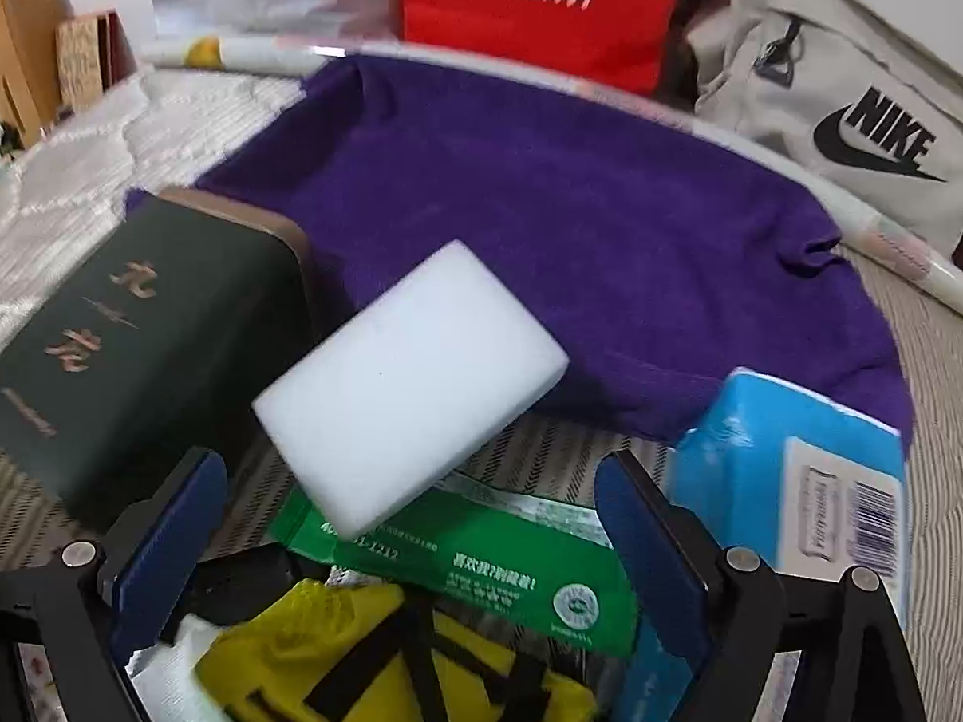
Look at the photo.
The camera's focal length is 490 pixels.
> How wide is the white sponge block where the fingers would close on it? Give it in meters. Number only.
0.050
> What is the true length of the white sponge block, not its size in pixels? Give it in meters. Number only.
0.079
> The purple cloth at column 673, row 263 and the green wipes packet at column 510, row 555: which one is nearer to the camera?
green wipes packet
